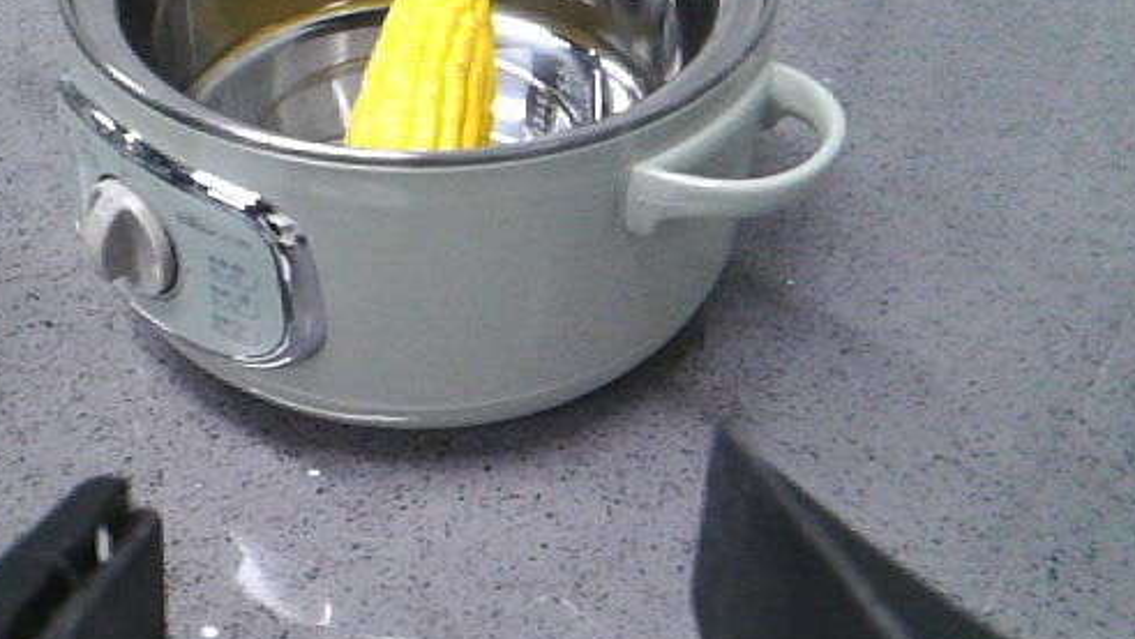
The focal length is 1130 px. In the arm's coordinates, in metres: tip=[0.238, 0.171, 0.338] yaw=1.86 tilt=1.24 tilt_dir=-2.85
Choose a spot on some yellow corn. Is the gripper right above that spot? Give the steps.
Yellow corn: at (432, 56)
Going straight down, the gripper lands: below the picture
Offset right in the picture ~ 0.005 m
Offset up in the picture ~ 0.283 m
Picture right, in the arm's axes = (cos(yaw), sin(yaw)) = (cos(1.86), sin(1.86)) = (-0.285, 0.958)
Picture up, in the arm's axes = (-sin(yaw), cos(yaw)) = (-0.958, -0.285)
Move = offset right * picture right + offset up * picture up = 0.005 * (-0.285, 0.958) + 0.283 * (-0.958, -0.285) = (-0.273, -0.076) m
Goal = tip + move = (0.238, 0.171) + (-0.273, -0.076) = (-0.035, 0.095) m
Distance to move = sqrt((-0.273)**2 + (-0.076)**2) = 0.283 m
Lined up (within 0.02 m)? 0.283 >= 0.02, so no
